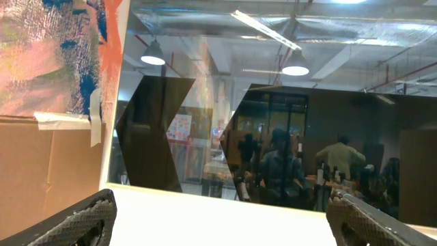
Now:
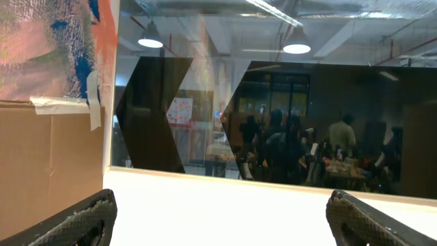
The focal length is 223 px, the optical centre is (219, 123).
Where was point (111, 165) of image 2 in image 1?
[108, 181]
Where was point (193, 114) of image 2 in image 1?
[192, 131]
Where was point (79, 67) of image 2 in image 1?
[84, 85]
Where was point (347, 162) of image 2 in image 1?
[345, 184]
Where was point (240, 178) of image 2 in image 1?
[236, 198]
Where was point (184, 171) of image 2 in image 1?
[180, 189]
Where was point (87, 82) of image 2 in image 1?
[90, 99]
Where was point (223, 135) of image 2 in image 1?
[221, 153]
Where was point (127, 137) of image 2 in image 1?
[126, 153]
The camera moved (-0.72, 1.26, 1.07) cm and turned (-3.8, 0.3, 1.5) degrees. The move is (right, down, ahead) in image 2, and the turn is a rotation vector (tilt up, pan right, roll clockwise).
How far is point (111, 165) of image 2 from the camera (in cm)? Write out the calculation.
In image 1: (108, 181)
Lens distortion: small
Corrected for the turn = (108, 181) rotated by (3.8, -0.3, -1.5) degrees = (110, 168)
Shift in y = 168 − 165 = 3 px, too small to triangulate
Depth ≈ 83.6 cm
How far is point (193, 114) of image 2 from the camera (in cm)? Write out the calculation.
In image 1: (192, 131)
Lens distortion: small
Corrected for the turn = (192, 131) rotated by (3.8, -0.3, -1.5) degrees = (191, 117)
Shift in y = 117 − 114 = 3 px, too small to triangulate
Depth ≈ 79.5 cm
